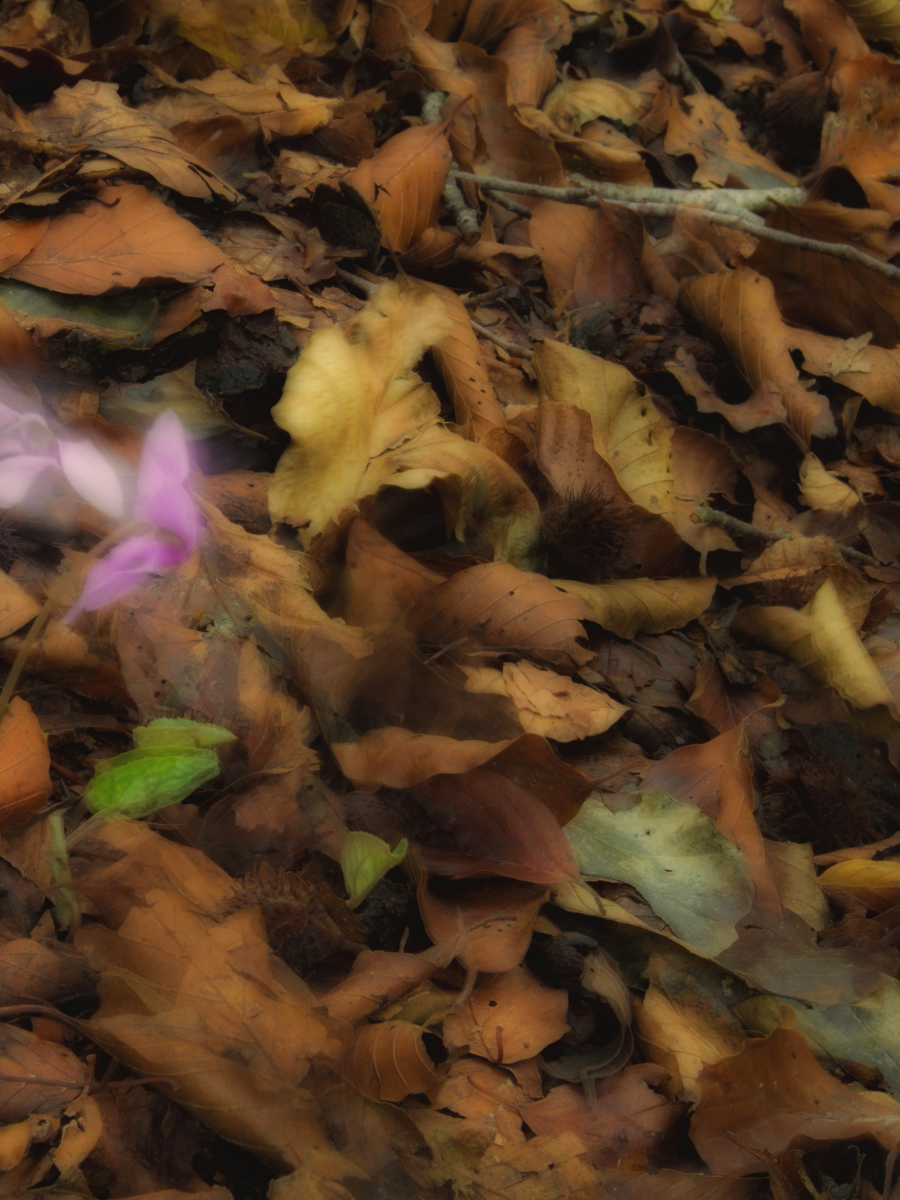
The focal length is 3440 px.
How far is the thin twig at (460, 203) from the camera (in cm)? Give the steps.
Endpoints: (444, 182), (477, 238)
Actual span ≈ 2.0 cm
Span in pixels = √((477 - 444)² + (238 - 182)²) = 65 px
Distance = focal length × actual span / span in pixels = 3440 × 2.0 / 65 = 105.8 cm
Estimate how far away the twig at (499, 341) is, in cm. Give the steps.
Endpoints: (470, 325), (532, 356)
Actual span ≈ 2.0 cm
Span in pixels = √((532 - 470)² + (356 - 325)²) = 69 px
Distance = focal length × actual span / span in pixels = 3440 × 2.0 / 69 = 99.7 cm
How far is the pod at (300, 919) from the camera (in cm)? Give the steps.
Endpoints: (260, 862), (333, 955)
Actual span ≈ 2.8 cm
Span in pixels = √((333 - 260)² + (955 - 862)²) = 118 px
Distance = focal length × actual span / span in pixels = 3440 × 2.8 / 118 = 81.6 cm
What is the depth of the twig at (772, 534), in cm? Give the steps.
Endpoints: (694, 513), (874, 563)
Actual span ≈ 4.7 cm
Span in pixels = √((874 - 694)² + (563 - 513)²) = 187 px
Distance = focal length × actual span / span in pixels = 3440 × 4.7 / 187 = 86.5 cm
